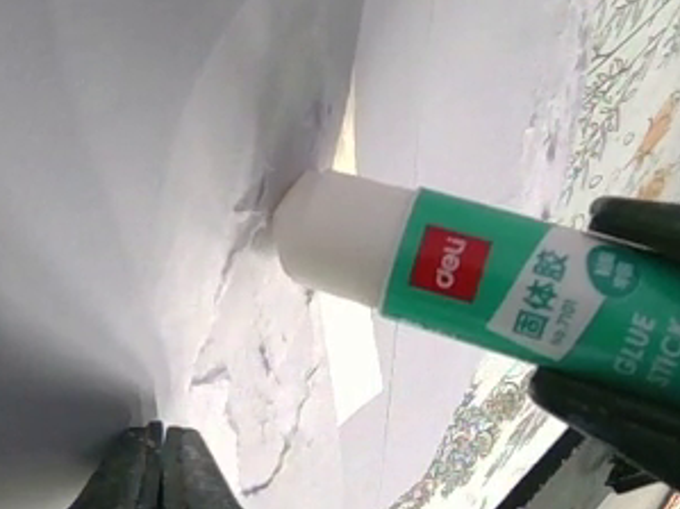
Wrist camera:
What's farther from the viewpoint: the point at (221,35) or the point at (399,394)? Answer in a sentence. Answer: The point at (399,394) is deeper.
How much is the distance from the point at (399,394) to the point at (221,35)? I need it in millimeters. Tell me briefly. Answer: Around 126 millimetres.
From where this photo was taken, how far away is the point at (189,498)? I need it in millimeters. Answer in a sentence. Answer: Its depth is about 106 millimetres.
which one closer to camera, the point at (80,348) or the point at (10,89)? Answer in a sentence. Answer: The point at (10,89) is in front.
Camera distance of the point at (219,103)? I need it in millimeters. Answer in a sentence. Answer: It's about 125 millimetres away.
